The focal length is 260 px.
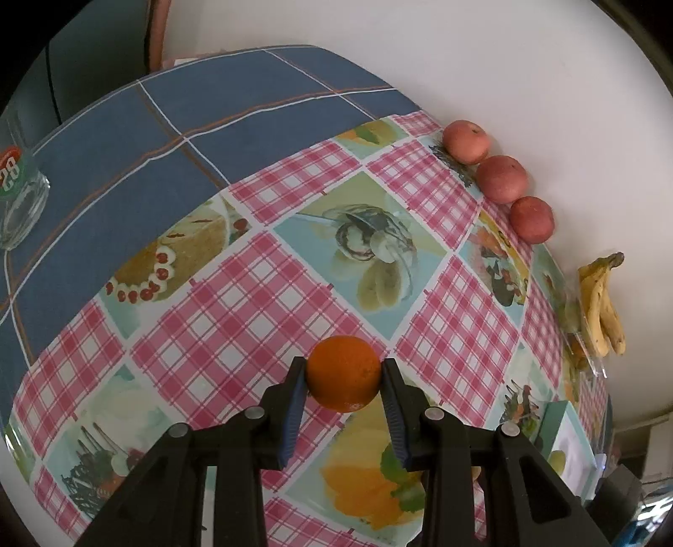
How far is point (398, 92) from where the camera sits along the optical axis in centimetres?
35.4

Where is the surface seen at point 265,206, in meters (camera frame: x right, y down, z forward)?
(-0.056, -0.066, 0.178)

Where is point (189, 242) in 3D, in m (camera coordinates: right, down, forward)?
(-0.101, -0.036, 0.149)

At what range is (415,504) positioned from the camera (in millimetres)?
143

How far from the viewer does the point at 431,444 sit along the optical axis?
0.062 metres

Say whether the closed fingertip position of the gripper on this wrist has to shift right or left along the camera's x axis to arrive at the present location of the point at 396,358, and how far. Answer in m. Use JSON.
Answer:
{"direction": "right", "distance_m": 0.039}

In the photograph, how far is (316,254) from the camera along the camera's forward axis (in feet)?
0.595

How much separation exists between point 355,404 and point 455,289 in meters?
0.164

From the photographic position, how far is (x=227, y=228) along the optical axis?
16.2cm

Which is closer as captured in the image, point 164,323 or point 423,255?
point 164,323

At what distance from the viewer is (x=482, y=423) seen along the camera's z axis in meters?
0.189

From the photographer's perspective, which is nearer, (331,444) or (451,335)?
(331,444)

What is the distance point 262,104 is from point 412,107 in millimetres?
267

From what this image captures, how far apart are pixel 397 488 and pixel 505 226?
355mm

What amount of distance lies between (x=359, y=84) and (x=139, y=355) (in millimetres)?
448

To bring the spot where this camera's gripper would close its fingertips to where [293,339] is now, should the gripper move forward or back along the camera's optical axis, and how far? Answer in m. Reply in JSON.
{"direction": "forward", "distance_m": 0.026}

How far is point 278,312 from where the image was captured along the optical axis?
0.158 meters

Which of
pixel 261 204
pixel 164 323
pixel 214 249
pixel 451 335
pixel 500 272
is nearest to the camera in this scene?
pixel 164 323

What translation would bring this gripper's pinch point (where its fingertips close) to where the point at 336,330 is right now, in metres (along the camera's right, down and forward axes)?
(-0.002, -0.012, 0.038)

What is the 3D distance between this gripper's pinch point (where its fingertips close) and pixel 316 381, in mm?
32

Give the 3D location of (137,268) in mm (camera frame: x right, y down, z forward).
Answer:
(-132, -18, 130)

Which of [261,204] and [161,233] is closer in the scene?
[161,233]

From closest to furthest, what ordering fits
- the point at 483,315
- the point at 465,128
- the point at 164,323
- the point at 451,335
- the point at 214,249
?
the point at 164,323
the point at 214,249
the point at 451,335
the point at 483,315
the point at 465,128

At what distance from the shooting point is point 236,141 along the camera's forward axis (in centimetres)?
19.0

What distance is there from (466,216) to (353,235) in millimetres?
156

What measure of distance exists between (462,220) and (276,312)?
0.222m

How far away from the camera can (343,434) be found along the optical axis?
147 millimetres
